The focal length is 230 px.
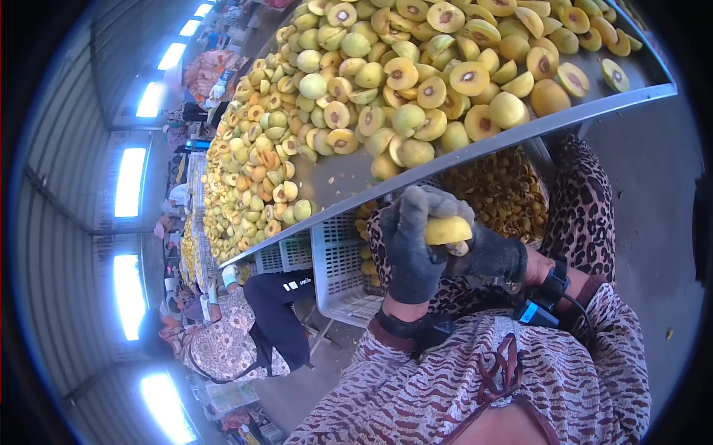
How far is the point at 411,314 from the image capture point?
27.1cm

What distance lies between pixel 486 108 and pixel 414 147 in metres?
0.141

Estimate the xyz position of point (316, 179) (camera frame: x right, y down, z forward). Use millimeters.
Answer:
(-131, -138, 611)

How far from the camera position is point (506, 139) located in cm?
26.0

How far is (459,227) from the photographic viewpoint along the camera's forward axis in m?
0.219

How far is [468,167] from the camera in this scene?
669mm

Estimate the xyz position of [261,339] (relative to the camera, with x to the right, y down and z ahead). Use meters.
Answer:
(-0.419, 0.448, 0.785)

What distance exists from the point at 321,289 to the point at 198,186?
4.590 feet

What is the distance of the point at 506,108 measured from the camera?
0.244m

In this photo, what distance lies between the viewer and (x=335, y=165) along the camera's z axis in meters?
0.558

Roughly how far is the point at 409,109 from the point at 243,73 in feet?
5.066

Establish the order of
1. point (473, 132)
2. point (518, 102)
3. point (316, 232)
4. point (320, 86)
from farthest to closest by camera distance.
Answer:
point (316, 232)
point (320, 86)
point (473, 132)
point (518, 102)

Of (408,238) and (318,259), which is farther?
(318,259)

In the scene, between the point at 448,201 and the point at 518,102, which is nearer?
the point at 448,201

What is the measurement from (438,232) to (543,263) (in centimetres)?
16.5

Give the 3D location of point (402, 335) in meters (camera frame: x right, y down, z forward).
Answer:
(0.052, 0.142, 0.280)

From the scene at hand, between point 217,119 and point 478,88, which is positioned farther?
point 217,119

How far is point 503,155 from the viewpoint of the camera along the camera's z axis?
58.5cm

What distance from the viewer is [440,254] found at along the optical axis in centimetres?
24.8

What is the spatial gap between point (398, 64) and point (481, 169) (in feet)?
1.492

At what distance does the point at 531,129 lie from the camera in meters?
0.230

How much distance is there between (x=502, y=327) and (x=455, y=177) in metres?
0.573

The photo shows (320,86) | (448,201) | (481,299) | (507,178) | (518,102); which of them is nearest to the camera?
(448,201)
